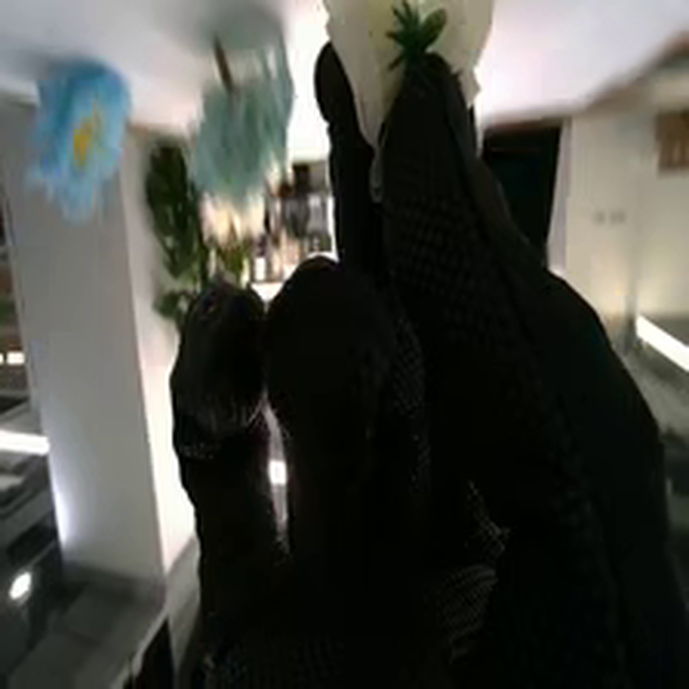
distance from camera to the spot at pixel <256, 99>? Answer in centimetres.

12.3cm

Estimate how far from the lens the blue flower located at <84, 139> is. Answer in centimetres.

14.1cm

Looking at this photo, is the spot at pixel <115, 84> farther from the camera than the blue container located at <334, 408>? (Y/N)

I can't tell, because I don't see any blue container.

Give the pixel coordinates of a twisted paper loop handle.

I don't see the twisted paper loop handle anywhere in the frame.

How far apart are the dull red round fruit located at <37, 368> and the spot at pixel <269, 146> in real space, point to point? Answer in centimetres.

I don't see any dull red round fruit in this image.

